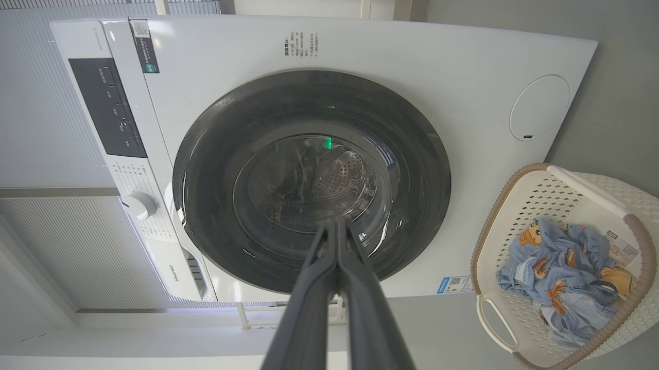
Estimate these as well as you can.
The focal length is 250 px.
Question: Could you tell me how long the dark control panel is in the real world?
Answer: 0.144 m

